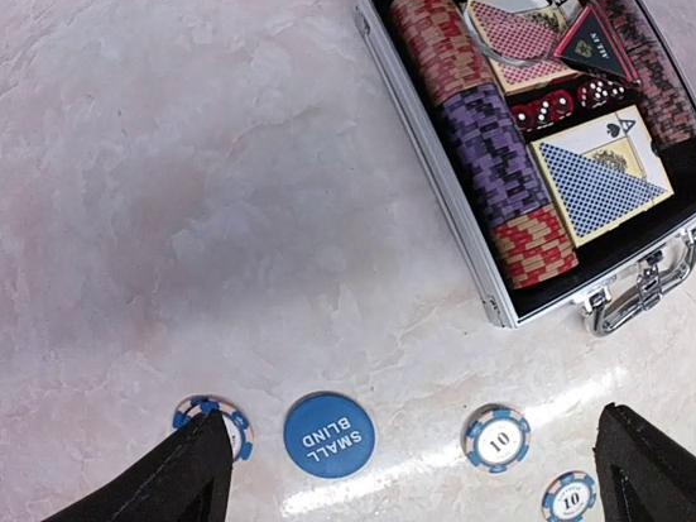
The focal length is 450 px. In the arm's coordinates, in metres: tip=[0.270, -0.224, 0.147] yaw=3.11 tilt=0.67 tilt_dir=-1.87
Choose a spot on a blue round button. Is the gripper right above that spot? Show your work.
Blue round button: pixel (330, 436)
Spot straight below the gripper: (356, 364)
Offset right in the image ~ -0.016 m
Offset up in the image ~ -0.040 m
Image right, in the arm's axes = (cos(yaw), sin(yaw)) = (cos(3.11), sin(3.11)) = (-1.000, 0.032)
Image up, in the arm's axes = (-sin(yaw), cos(yaw)) = (-0.032, -1.000)
Move = offset right * image right + offset up * image up = -0.016 * (-1.000, 0.032) + (-0.040) * (-0.032, -1.000) = (0.017, 0.039) m
New position = tip + move = (0.270, -0.224) + (0.017, 0.039) = (0.287, -0.185) m
Length of the move = sqrt(0.017**2 + 0.039**2) = 0.043 m
Lined up (within 0.02 m)? 0.043 >= 0.02, so no
